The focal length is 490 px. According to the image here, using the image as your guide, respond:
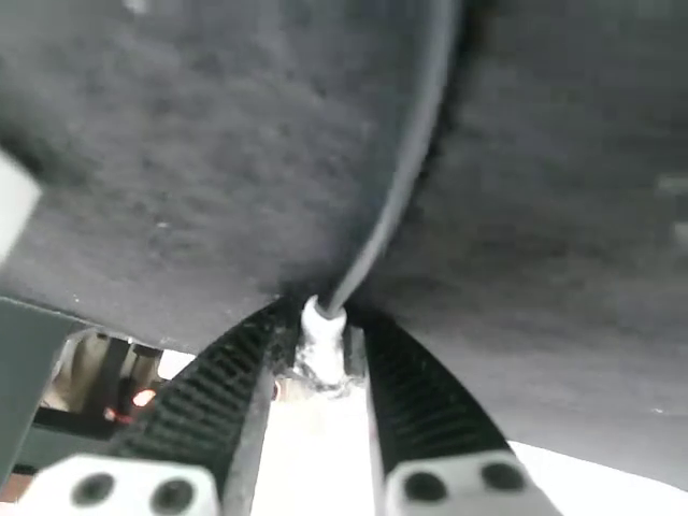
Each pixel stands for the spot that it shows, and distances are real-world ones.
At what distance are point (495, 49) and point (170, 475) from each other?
7.5cm

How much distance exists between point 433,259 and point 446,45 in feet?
0.149

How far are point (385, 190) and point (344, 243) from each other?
0.021m

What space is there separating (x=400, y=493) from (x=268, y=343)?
4.8 cm

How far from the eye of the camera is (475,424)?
0.089 metres

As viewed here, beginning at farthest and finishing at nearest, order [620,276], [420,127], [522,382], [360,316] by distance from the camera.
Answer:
[522,382] > [360,316] > [620,276] > [420,127]

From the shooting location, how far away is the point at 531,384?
5.61 inches

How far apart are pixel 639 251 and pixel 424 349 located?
0.173 feet

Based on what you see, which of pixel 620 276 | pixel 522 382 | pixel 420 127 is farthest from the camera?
pixel 522 382

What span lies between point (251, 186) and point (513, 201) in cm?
3.7

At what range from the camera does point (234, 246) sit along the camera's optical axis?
0.099 m

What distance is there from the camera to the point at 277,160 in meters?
0.065

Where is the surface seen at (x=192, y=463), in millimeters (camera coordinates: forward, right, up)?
(82, -24, -35)

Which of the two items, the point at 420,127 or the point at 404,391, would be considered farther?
the point at 404,391

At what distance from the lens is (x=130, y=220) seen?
0.100 meters

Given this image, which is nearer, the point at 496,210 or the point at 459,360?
the point at 496,210

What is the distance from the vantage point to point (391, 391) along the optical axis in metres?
0.098

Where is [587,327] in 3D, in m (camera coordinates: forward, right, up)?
(0.093, 0.047, -0.014)

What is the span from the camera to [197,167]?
0.236 ft

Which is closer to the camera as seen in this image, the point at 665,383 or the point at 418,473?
the point at 418,473

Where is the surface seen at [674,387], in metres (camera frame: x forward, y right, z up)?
(0.113, 0.078, -0.032)

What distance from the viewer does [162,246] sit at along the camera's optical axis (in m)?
0.111

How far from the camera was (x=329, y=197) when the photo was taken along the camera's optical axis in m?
0.071
